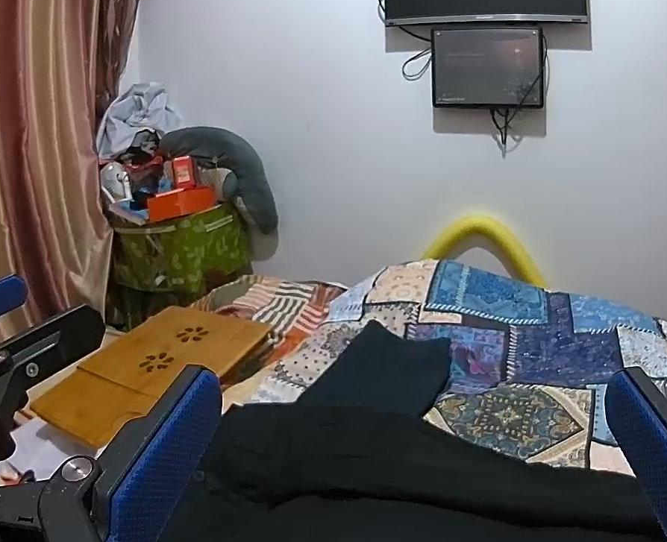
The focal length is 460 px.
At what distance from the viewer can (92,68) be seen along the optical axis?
67.06 inches

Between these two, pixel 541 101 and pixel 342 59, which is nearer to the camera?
pixel 541 101

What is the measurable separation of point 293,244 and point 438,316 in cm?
120.1

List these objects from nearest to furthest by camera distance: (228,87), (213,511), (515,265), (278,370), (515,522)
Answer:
(515,522), (213,511), (278,370), (515,265), (228,87)

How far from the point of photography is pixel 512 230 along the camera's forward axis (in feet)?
5.26

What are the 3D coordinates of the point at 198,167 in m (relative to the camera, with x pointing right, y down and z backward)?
(-0.551, -0.403, -1.759)

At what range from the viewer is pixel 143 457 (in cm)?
8.4

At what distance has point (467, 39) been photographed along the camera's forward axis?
137.0 cm

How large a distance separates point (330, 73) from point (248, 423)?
1.43 meters

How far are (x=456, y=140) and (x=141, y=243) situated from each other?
127.1 cm

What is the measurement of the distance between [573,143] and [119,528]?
1660 millimetres

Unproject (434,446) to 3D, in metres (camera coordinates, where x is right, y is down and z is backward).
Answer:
(0.111, 0.205, -0.498)

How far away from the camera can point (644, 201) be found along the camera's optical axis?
1.35 metres

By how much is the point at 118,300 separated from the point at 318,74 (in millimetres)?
1294

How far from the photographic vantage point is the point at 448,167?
1.62 meters

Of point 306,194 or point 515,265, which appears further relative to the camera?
point 306,194

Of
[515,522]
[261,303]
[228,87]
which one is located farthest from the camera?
[228,87]

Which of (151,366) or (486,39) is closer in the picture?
(151,366)

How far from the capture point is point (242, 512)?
47.6 centimetres

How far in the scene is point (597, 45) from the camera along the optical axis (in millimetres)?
1238

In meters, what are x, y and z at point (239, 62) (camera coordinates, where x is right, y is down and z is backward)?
(-0.431, -0.881, -1.819)

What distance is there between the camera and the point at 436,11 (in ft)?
4.49

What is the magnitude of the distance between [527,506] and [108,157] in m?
2.03
